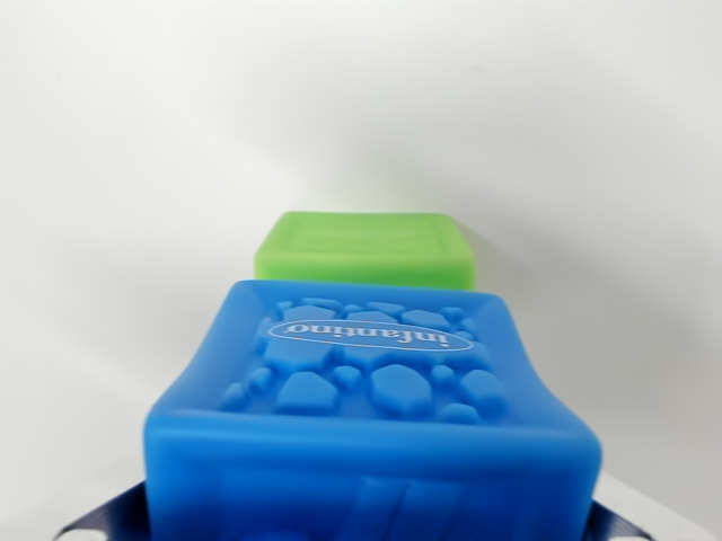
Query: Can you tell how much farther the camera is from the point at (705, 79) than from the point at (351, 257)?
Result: 3.7 centimeters
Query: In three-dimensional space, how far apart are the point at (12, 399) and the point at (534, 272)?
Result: 18.4 centimeters
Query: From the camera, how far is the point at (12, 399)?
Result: 20.0 centimeters
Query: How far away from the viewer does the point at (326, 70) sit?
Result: 16.9 centimeters
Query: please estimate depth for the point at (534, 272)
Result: 18.7 centimeters
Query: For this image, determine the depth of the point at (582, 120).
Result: 17.3 centimeters
